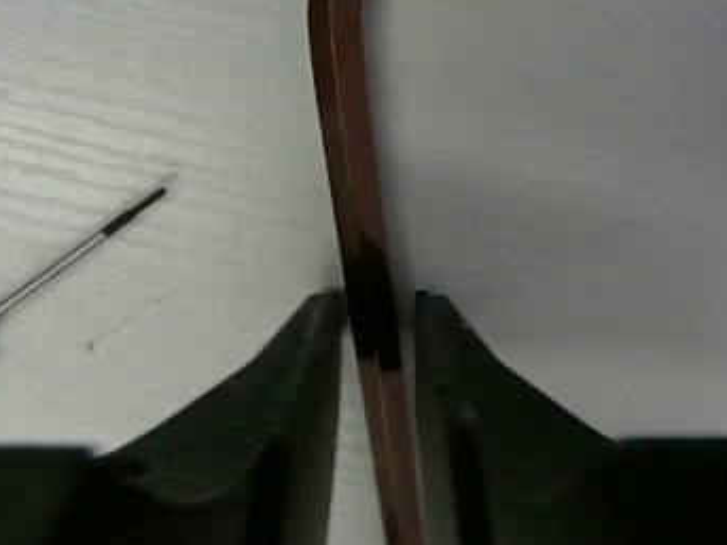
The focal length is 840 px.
camera-to-pixel x=113, y=376 distance: 16 cm
distance pixel x=251, y=96 to pixel x=113, y=376: 6 cm
real distance pixel x=128, y=132 to pixel x=333, y=107: 3 cm
pixel x=34, y=75 camera distance: 13 cm
pixel x=588, y=204 depth (from camera): 14 cm
pixel x=333, y=107 depth (from camera): 13 cm
dist pixel x=592, y=255 to pixel x=588, y=204: 1 cm
